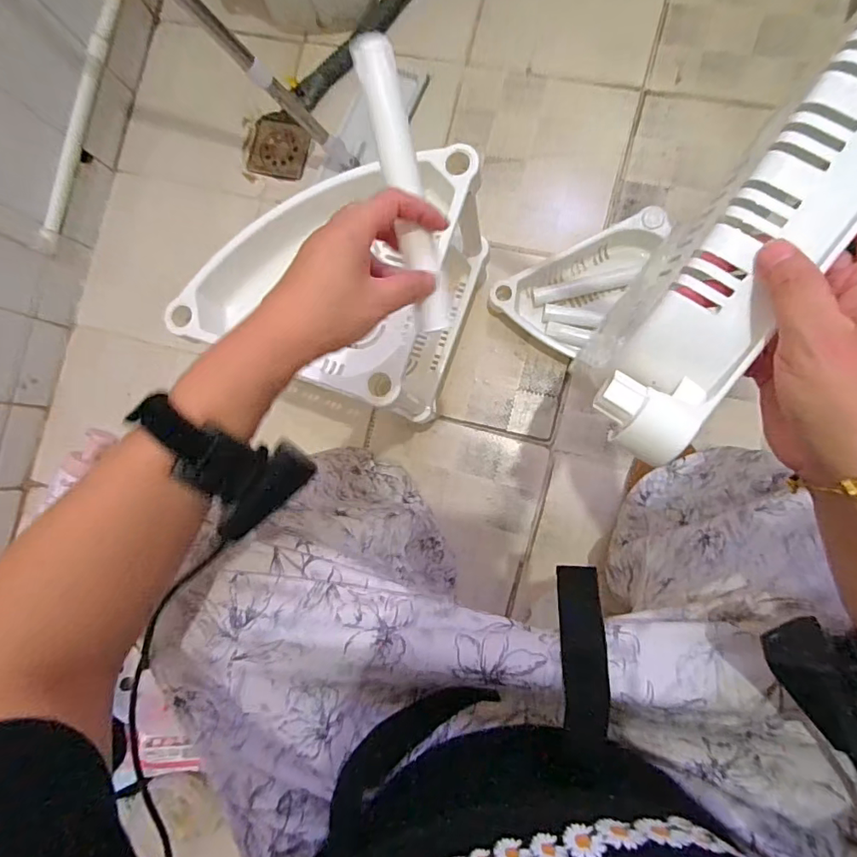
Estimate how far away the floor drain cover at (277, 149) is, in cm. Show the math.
Edges: (248, 144), (308, 156)
Real size ≈ 11.3 cm
Size in pixels = √((308 − 248)² + (156 − 144)²) = 61 px
Focal length ≈ 500 px
Depth = focal length × real size / size in pixels = 500 × 11.3 / 61 = 92.6 cm
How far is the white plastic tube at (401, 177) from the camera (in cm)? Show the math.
Edges: (366, 33), (440, 330)
Real size ≈ 21.5 cm
Size in pixels = √((440 − 366)² + (330 − 33)²) = 306 px
Depth = focal length × real size / size in pixels = 500 × 21.5 / 306 = 35.1 cm
